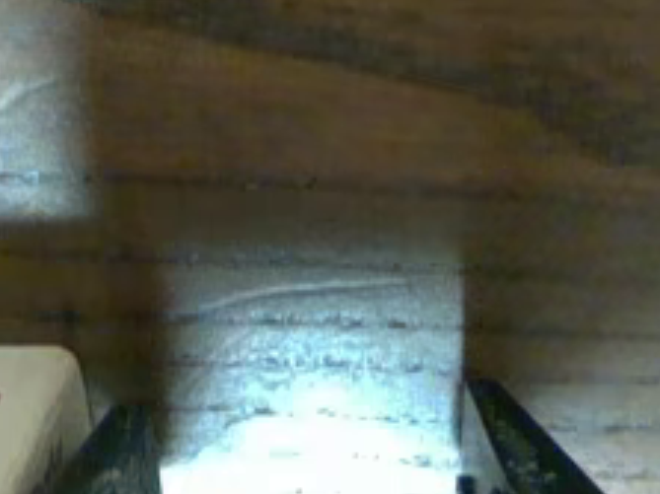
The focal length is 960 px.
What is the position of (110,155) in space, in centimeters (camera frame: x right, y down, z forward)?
(-2.1, -0.9, 8.9)

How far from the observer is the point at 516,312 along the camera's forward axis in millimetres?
96

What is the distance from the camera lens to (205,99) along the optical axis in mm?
87

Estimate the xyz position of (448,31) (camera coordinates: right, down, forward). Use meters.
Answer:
(0.010, -0.019, 0.084)

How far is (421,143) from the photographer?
89 millimetres

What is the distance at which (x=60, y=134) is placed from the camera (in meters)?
0.09

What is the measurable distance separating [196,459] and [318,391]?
0.01m

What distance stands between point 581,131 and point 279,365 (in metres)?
0.04

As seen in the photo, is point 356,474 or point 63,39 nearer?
point 63,39

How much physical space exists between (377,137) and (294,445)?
35 mm

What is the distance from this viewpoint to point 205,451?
0.10 meters

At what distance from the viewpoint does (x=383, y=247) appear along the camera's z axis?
9.3 cm

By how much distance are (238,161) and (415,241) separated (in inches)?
0.73

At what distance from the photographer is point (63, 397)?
0.09 meters

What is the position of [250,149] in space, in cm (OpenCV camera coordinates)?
(-0.8, -0.9, 8.9)

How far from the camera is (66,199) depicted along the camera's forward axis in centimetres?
9.1

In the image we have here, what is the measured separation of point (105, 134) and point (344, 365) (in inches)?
1.31

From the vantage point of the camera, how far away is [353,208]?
92 mm

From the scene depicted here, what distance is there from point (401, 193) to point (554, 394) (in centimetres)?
2.7
